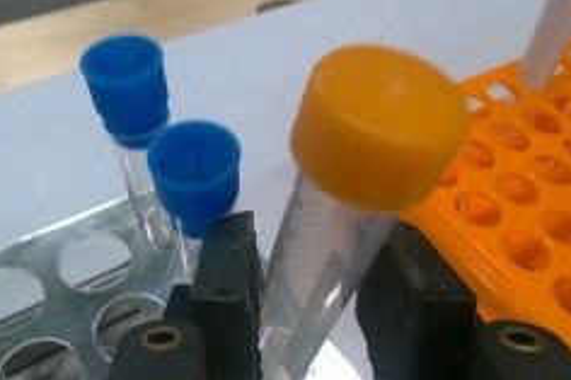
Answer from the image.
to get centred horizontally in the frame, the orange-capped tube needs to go left.
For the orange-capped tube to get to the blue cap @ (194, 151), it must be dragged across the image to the left.
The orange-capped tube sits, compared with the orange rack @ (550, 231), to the left in the photo.
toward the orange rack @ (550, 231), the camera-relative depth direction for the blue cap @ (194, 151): farther
